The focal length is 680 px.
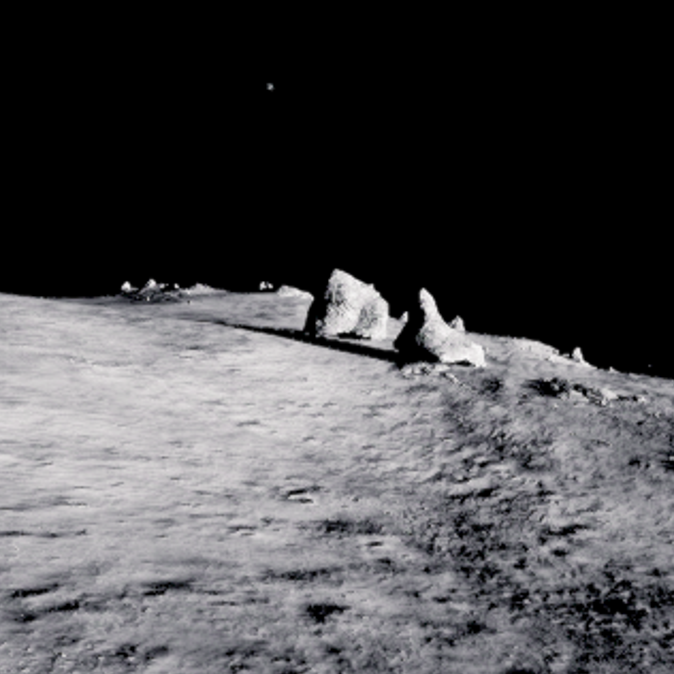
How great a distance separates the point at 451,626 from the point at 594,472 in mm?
24722

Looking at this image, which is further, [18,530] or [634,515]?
[634,515]

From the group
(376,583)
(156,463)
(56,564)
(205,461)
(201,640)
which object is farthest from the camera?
(205,461)

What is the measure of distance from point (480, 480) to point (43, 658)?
1018 inches

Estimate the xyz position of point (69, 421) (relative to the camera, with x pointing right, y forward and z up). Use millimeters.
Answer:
(-9696, 23615, -3116)

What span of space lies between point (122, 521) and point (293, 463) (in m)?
13.8

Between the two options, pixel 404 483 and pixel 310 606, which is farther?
pixel 404 483

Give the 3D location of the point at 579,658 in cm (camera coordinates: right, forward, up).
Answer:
(397, 1108, -535)

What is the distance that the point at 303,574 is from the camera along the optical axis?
13.0 meters

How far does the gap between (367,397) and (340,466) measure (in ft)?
48.6

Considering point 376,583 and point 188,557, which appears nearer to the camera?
point 188,557

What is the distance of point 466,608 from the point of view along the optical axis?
1299 centimetres

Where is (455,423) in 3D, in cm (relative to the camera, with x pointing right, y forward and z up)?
(679, 4053, -533)

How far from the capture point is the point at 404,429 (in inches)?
1492

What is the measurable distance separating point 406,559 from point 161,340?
3379 centimetres

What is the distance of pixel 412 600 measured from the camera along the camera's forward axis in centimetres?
1287

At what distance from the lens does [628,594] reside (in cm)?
1701

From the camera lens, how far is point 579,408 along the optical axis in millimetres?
46279

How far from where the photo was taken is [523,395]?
158 feet

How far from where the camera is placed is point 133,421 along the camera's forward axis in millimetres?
26831

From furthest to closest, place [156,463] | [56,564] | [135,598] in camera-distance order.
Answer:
[156,463], [56,564], [135,598]

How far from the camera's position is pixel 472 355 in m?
55.1

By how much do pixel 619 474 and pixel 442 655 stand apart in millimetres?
27023
